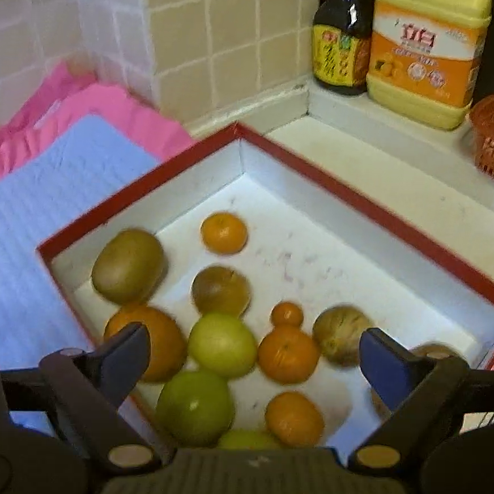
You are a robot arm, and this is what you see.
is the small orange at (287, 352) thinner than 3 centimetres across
no
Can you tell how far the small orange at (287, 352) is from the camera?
11.0 inches
